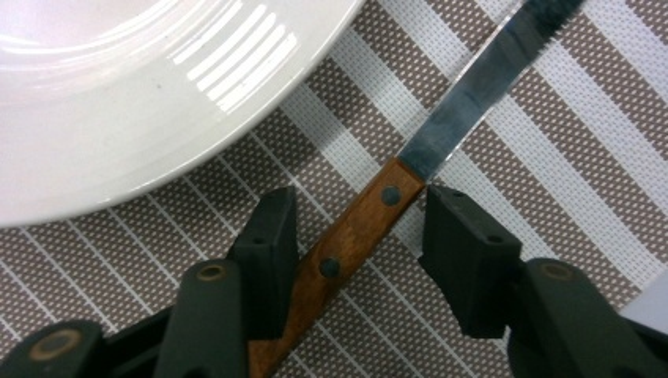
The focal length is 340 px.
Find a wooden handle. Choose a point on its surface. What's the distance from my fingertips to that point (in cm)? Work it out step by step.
Where the fingertips would meet: at (363, 211), depth ≈ 11.4 cm
Wooden handle: at (342, 249), depth ≈ 9.1 cm
Ahead = object depth - fingertip depth = 9.1 - 11.4 = -2.3 cm
Right of the fingertips ≈ -0.7 cm
Down from the fingertips ≈ 0.9 cm
Total distance = sqrt(ahead^2 + right^2 + down^2) = sqrt((-2.3)^2 + (-0.7)^2 + 0.9^2) = 2.6 cm
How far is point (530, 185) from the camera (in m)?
0.112
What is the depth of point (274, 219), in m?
0.080
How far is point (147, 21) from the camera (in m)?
0.107
